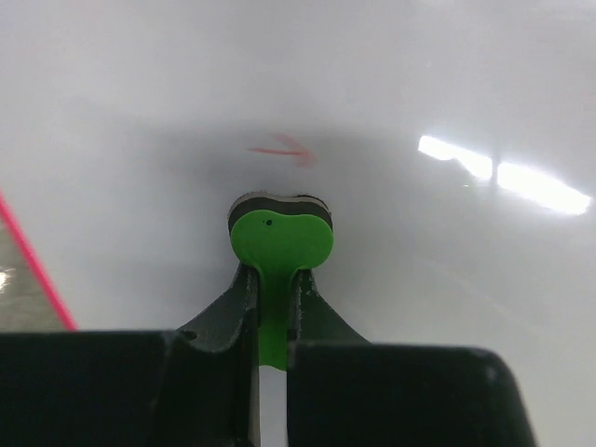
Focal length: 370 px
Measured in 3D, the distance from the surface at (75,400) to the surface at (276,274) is 0.10 m.
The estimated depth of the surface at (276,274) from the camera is 0.13 m.
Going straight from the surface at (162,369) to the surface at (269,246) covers 0.09 m.
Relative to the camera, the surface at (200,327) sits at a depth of 0.08 m.
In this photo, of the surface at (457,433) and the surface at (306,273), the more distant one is the surface at (306,273).
